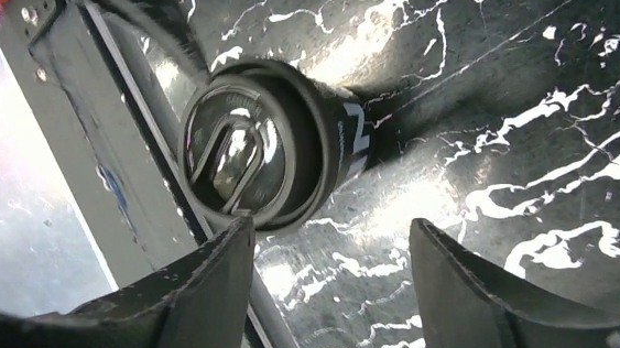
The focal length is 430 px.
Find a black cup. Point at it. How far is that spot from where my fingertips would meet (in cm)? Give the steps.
Where the fingertips would meet: pixel (331, 227), depth ≈ 14.9 cm
Black cup: pixel (272, 139), depth ≈ 18.8 cm
Forward = object depth - fingertip depth = 18.8 - 14.9 = 3.9 cm
Right of the fingertips ≈ -2.6 cm
Down from the fingertips ≈ -3.3 cm
Straight-line distance = sqrt(forward^2 + right^2 + down^2) = sqrt(3.9^2 + (-2.6)^2 + (-3.3)^2) = 5.7 cm
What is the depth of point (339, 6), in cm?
28.0
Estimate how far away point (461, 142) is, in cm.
25.9
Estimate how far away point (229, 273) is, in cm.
11.2
